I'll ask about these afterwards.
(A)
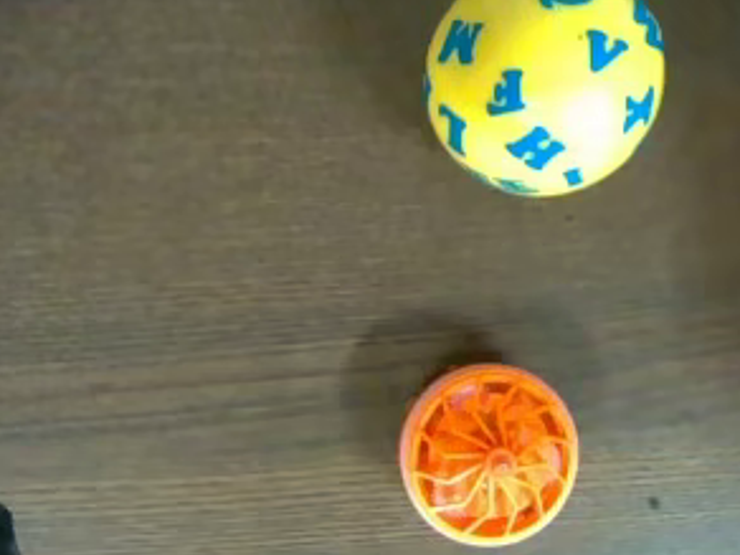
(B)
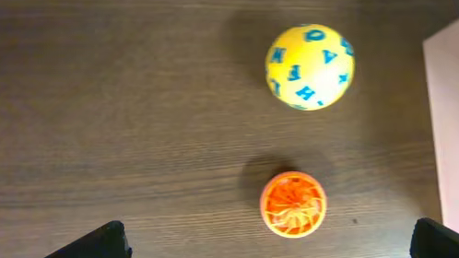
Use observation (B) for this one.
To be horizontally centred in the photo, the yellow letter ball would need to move left.
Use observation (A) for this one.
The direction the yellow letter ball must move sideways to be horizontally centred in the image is left.
